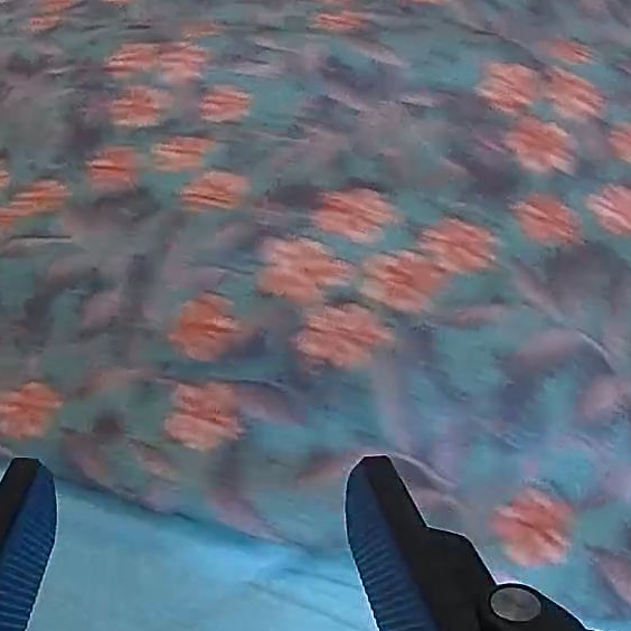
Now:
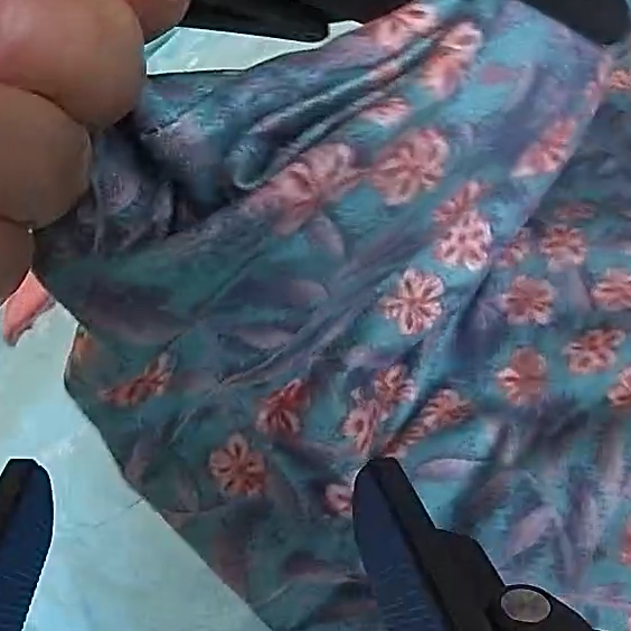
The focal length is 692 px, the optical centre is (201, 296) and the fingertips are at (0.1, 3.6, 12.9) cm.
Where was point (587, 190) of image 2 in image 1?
[226, 13]
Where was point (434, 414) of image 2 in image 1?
[32, 199]
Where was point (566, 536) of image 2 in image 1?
[124, 317]
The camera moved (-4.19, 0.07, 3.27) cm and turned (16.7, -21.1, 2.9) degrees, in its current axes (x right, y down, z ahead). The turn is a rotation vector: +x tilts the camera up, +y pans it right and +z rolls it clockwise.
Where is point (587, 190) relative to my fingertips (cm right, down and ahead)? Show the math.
Match in image 1: (226, 13)
Lens distortion: too large to triangulate
Estimated depth ≈ 22.7 cm
Right of the camera ≈ 14.4 cm
Down from the camera ≈ -3.9 cm
Offset = (right, down, depth) - fingertips = (14.4, -3.9, 22.7) - (0.1, 3.6, 12.9) = (14.3, -7.5, 9.8) cm
If I closed now, would that point be between the fingertips? no
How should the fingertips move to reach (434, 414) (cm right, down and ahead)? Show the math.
Match in image 1: (32, 199)
Lens distortion: too large to triangulate
Estimated depth ≈ 19.5 cm
Right of the camera ≈ 6.9 cm
Down from the camera ≈ 3.5 cm
Offset = (right, down, depth) - fingertips = (6.9, 3.5, 19.5) - (0.1, 3.6, 12.9) = (6.8, -0.1, 6.6) cm
If I closed now, would that point be between the fingertips? no
